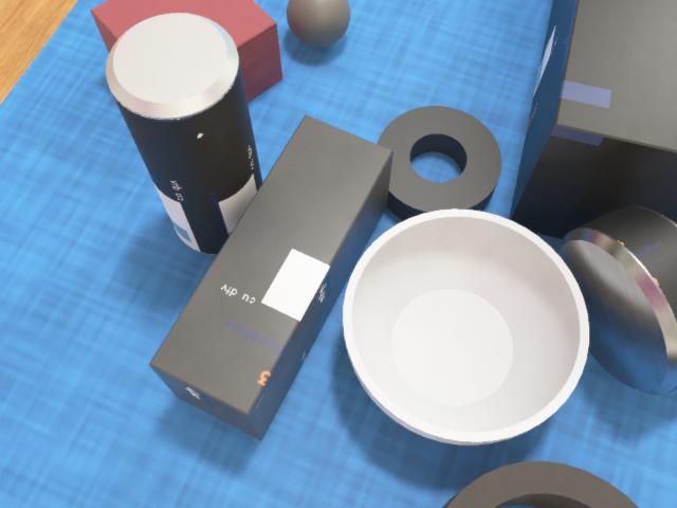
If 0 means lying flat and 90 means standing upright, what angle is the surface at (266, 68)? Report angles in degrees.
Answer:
90
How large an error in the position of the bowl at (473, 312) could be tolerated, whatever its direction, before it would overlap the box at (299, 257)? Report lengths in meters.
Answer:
0.009
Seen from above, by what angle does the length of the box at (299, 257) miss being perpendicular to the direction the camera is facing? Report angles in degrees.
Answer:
63
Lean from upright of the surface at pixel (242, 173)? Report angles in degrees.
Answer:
0
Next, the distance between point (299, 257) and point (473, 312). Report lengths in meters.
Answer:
0.103
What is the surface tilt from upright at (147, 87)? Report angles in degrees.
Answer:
90
